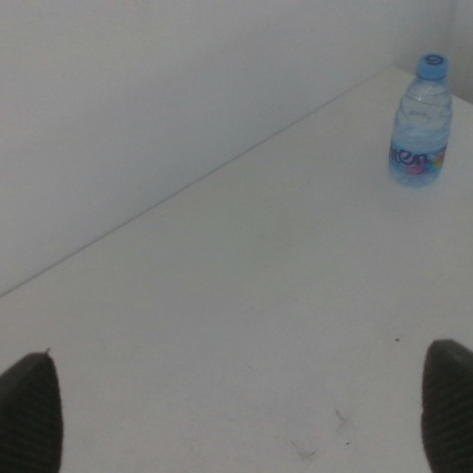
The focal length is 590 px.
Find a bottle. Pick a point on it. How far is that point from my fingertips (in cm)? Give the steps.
Where the fingertips would meet: pixel (243, 391), depth ≈ 11.9 cm
Bottle: pixel (423, 113), depth ≈ 65.9 cm
Ahead = object depth - fingertip depth = 65.9 - 11.9 = 54.0 cm
Right of the fingertips ≈ 21.7 cm
Down from the fingertips ≈ -16.7 cm
Distance = sqrt(ahead^2 + right^2 + down^2) = sqrt(54.0^2 + 21.7^2 + (-16.7)^2) = 60.5 cm
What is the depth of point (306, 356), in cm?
60.5
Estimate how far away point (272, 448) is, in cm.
54.6
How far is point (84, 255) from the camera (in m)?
0.742
